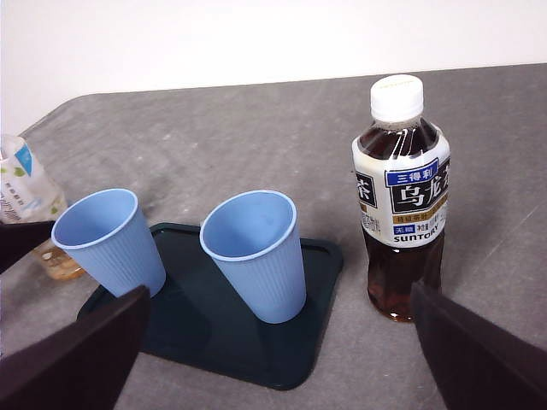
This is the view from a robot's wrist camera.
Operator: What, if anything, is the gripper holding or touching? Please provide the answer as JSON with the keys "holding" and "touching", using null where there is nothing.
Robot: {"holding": null, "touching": null}
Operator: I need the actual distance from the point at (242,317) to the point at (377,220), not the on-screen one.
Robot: 179mm
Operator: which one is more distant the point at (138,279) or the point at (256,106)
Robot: The point at (256,106)
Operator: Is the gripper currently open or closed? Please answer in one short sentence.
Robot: The gripper is open.
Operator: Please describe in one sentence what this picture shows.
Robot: The picture shows two light blue cups on a black tray beside a dark beverage bottle with a white cap, all on a grey surface, with a partly visible patterned object at the left and dark gripper fingers in the foreground.
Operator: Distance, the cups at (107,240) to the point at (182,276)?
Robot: 111mm
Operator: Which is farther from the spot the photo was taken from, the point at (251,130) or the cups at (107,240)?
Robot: The point at (251,130)
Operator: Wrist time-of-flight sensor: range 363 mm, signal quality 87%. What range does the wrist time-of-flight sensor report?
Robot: 363 mm
